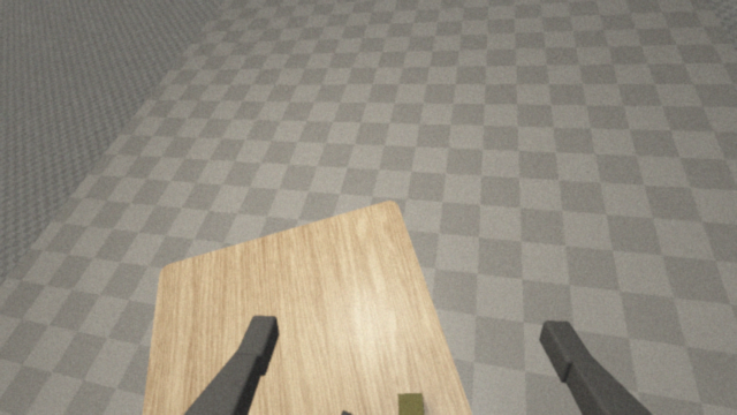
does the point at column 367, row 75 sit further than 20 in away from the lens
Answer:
Yes
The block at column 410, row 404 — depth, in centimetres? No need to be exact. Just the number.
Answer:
36
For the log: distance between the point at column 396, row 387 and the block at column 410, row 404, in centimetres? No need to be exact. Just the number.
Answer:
3
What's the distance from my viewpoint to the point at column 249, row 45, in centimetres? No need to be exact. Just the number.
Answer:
85
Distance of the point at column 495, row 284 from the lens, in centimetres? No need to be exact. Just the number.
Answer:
44
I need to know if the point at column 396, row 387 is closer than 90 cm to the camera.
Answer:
Yes
